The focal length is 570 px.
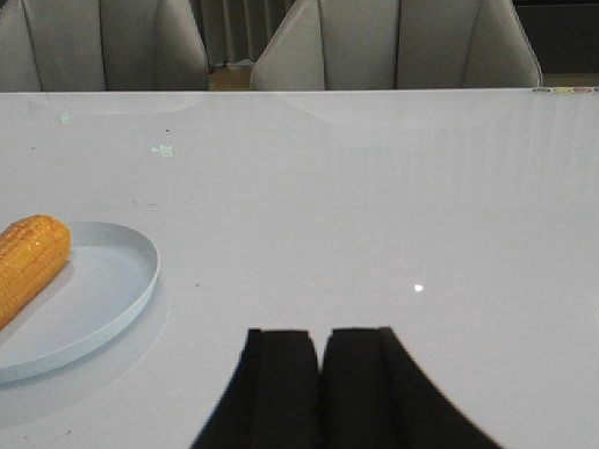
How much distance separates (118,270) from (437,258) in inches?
10.10

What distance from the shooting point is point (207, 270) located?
18.10 inches

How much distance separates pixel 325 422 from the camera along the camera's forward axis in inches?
3.50

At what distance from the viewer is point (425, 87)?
1010 mm

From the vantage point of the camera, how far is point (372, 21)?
3.310ft

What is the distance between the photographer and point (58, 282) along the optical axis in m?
0.455

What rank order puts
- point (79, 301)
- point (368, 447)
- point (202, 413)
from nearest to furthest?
point (368, 447) < point (202, 413) < point (79, 301)

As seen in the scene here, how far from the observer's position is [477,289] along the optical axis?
41.9 centimetres

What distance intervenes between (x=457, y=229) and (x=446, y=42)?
1.931 feet

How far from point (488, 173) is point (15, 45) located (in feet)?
3.265

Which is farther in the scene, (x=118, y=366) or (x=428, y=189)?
(x=428, y=189)

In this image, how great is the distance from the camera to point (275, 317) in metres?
0.404

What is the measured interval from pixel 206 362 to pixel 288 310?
7.1cm

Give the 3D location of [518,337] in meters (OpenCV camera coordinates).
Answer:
(0.143, 0.073, 0.374)

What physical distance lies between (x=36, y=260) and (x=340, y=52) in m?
0.725

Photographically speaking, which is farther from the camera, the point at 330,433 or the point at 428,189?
the point at 428,189

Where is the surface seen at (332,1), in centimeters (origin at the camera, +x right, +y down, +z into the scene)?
(5.8, -39.3, 100.5)

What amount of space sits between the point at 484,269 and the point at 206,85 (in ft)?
2.590

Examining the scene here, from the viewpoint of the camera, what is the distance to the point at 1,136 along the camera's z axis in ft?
2.498

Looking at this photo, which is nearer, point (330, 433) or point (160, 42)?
point (330, 433)

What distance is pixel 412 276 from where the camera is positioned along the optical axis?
0.438 m

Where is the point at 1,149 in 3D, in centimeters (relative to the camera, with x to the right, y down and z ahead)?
(-37.0, -9.4, 72.3)

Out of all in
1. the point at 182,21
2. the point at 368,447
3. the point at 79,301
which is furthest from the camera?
the point at 182,21
